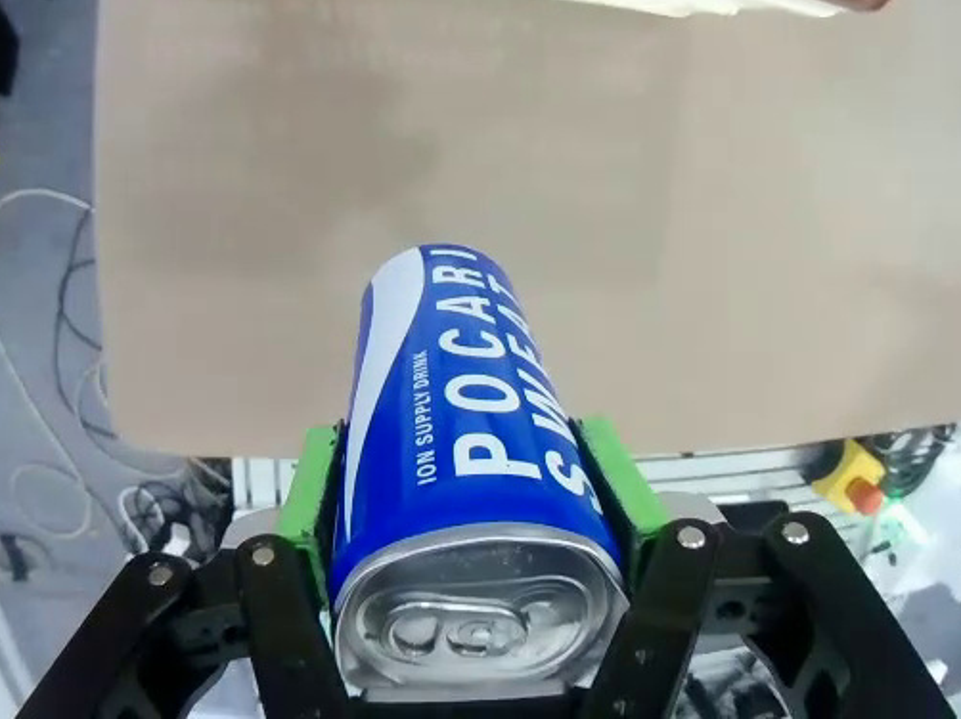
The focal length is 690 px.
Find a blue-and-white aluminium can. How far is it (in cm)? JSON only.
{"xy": [473, 557], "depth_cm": 10.3}
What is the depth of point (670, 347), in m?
0.52
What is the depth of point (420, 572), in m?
0.10
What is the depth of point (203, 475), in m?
1.49
